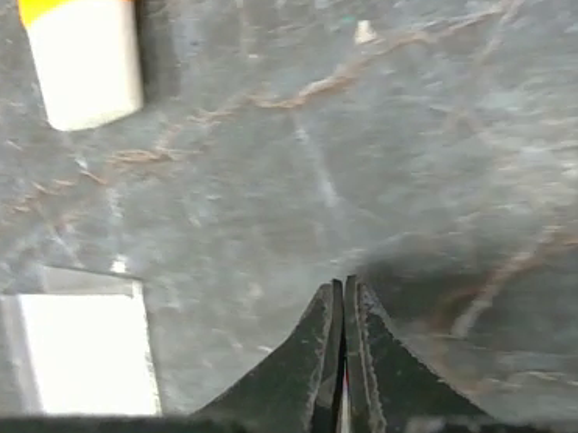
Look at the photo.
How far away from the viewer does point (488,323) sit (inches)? 5.3in
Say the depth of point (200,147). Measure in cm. 17.7cm
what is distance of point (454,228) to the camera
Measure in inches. 5.3in
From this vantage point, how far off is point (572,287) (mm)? 122mm
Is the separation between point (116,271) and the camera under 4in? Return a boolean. false
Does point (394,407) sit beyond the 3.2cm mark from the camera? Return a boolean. true
